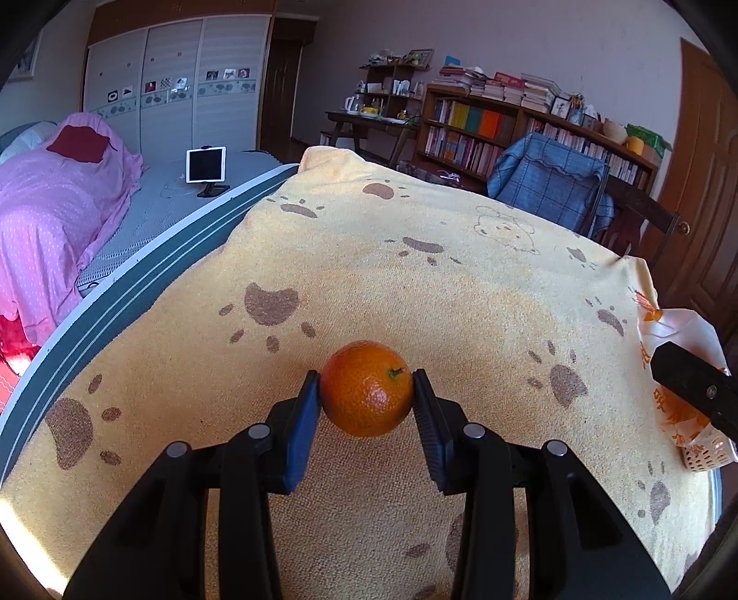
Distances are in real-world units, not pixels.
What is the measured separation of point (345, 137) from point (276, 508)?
330.8 cm

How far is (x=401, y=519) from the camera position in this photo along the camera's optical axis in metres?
0.105

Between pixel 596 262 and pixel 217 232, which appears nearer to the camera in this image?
pixel 217 232

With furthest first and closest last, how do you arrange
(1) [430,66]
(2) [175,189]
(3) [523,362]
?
(1) [430,66]
(2) [175,189]
(3) [523,362]

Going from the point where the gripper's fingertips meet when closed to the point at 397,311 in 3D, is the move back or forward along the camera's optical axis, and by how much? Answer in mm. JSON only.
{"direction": "forward", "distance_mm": 75}

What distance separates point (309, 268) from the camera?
0.747 ft

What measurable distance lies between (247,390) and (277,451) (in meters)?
0.082

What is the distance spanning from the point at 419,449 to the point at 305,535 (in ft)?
0.240

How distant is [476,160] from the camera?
5.222ft

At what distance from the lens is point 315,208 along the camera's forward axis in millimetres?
324

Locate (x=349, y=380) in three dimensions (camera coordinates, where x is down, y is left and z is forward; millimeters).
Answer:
(28, 6, 102)

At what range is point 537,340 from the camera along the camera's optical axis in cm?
20.5

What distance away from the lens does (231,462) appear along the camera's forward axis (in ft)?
0.206

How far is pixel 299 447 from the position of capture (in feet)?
0.258

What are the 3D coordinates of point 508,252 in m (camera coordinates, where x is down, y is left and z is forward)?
(-0.062, -0.171, 0.308)

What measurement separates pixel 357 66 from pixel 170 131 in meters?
2.404

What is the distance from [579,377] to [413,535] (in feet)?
0.601

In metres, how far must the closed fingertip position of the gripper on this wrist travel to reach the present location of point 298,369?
0.050

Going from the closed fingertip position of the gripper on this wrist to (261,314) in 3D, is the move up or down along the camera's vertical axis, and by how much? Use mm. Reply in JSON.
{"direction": "up", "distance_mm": 28}

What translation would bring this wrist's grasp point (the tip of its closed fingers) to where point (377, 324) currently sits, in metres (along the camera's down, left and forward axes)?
(-0.021, -0.008, 0.064)

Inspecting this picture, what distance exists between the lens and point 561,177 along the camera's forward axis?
0.982 metres

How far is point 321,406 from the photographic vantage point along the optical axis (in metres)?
0.111

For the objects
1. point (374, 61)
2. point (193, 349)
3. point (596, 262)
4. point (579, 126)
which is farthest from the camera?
point (374, 61)

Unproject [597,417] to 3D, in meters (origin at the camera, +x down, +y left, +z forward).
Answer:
(0.089, -0.181, 0.154)

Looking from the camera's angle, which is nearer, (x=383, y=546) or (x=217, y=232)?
(x=383, y=546)

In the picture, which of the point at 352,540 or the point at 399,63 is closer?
the point at 352,540

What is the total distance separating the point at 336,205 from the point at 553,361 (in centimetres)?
29.1
